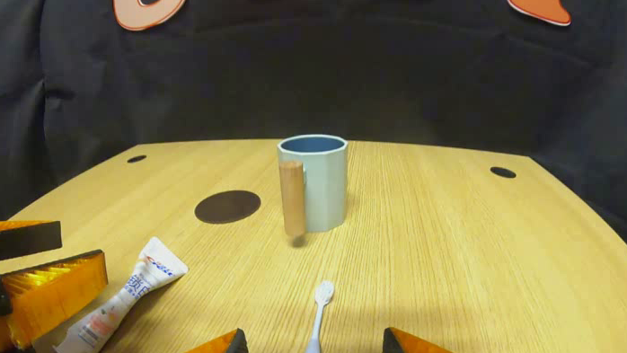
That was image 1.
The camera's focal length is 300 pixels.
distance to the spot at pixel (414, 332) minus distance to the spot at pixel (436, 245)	-3.8 inches
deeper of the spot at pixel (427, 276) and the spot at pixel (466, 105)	the spot at pixel (466, 105)
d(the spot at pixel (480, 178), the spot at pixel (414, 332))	14.1 inches
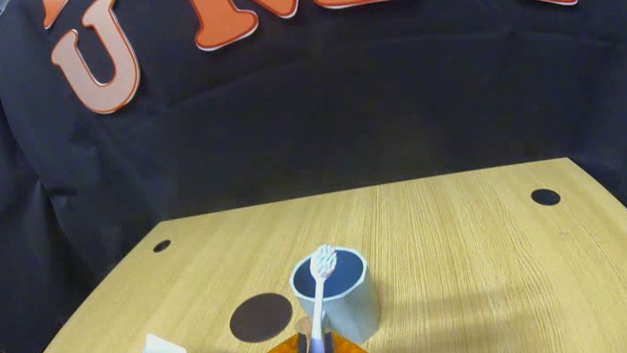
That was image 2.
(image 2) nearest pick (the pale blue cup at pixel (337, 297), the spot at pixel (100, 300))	the pale blue cup at pixel (337, 297)
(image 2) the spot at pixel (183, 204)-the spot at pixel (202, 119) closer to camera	the spot at pixel (202, 119)
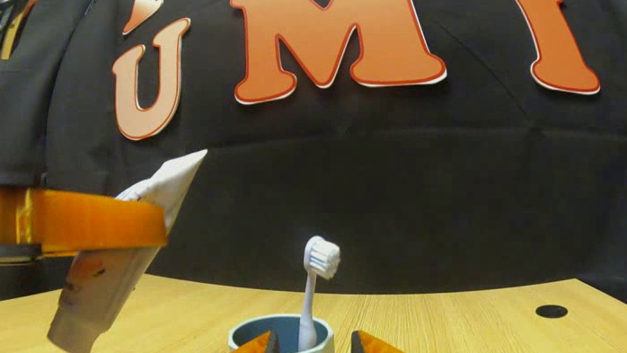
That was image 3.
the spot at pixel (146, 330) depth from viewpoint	11.9 inches
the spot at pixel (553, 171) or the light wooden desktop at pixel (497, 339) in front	the light wooden desktop at pixel (497, 339)
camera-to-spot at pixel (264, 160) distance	18.8 inches
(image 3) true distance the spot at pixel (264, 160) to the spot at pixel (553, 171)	19.3 inches
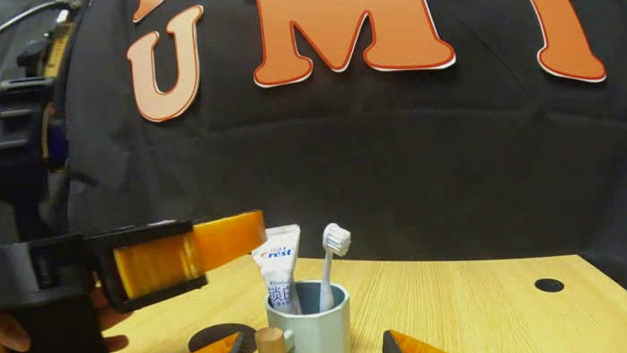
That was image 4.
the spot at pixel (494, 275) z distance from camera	15.3 inches
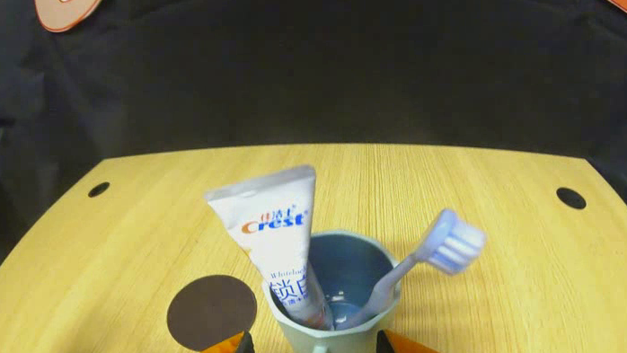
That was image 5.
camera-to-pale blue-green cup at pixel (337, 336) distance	4.5 inches
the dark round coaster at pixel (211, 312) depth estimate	8.8 inches
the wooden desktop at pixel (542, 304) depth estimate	7.1 inches
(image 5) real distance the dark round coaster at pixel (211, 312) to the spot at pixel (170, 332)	1.9 inches
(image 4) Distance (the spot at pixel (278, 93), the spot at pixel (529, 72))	17.5 inches
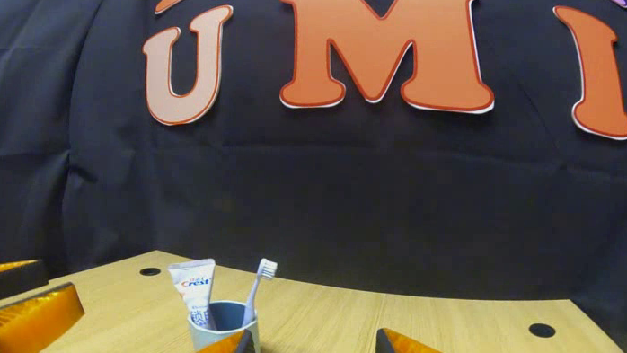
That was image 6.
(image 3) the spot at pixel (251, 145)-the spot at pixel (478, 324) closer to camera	the spot at pixel (478, 324)
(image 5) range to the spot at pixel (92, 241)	12.5 inches
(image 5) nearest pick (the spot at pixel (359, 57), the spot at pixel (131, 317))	the spot at pixel (131, 317)
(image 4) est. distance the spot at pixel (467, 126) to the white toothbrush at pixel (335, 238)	14.2 inches
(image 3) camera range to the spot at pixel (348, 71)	16.6 inches
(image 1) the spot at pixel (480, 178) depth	16.8 inches
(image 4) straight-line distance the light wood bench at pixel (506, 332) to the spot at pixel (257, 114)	21.5 inches
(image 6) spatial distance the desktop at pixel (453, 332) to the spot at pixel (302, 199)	13.8 inches
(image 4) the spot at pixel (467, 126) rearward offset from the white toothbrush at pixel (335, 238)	9.2 inches
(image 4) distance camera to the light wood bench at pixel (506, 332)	8.9 inches
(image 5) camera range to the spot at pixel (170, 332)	8.0 inches
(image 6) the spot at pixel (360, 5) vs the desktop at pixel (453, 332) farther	the spot at pixel (360, 5)
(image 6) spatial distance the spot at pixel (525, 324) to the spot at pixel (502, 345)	3.4 inches
